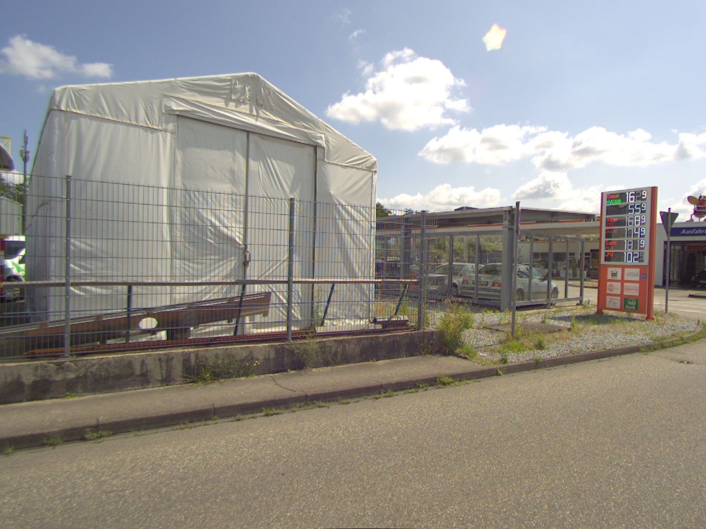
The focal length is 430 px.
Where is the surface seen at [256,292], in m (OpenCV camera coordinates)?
(-1.35, 0.37, 6.14)

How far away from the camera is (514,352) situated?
7.06 meters

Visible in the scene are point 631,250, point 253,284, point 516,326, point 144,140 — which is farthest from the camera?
point 631,250

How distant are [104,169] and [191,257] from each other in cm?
149

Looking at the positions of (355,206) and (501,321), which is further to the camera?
(501,321)

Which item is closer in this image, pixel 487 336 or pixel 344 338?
pixel 344 338

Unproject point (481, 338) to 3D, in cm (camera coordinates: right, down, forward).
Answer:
(234, 130, 780)

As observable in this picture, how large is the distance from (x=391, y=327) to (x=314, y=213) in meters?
2.24

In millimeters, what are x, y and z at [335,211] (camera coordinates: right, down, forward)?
(-310, -882, 7544)

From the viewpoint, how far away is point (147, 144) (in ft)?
18.8

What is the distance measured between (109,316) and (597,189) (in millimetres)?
13065

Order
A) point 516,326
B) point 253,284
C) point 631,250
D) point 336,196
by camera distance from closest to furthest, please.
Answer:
point 253,284, point 336,196, point 516,326, point 631,250

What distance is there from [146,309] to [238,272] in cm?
155

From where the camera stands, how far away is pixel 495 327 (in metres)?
8.65

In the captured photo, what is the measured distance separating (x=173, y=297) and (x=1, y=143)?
20.5 m

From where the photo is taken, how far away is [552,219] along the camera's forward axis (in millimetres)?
14298

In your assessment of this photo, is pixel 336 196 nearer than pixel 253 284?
No

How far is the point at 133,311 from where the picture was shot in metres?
5.43

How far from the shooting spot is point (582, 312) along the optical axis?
12.0 metres

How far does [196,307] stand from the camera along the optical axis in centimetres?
569

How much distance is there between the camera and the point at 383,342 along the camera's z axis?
6673mm

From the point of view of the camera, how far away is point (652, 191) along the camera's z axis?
11770 millimetres

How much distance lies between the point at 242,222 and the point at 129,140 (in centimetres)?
178
